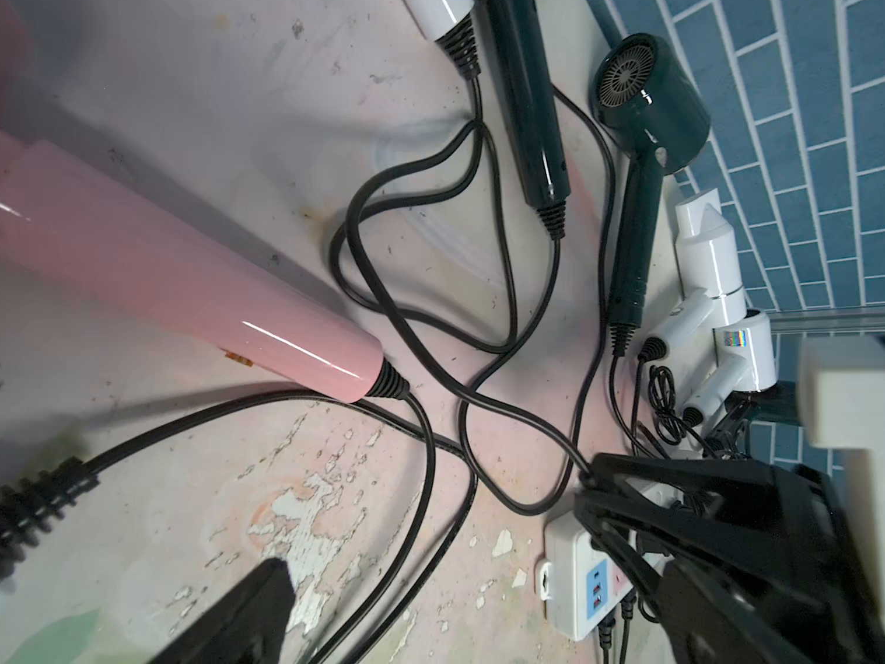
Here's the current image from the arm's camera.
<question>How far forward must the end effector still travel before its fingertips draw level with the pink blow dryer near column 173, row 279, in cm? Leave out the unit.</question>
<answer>5.7</answer>
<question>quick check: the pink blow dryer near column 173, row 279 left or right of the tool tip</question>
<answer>left</answer>
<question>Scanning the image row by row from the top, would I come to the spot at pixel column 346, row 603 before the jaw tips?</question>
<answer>no</answer>
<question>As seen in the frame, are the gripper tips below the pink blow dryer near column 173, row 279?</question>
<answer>yes</answer>
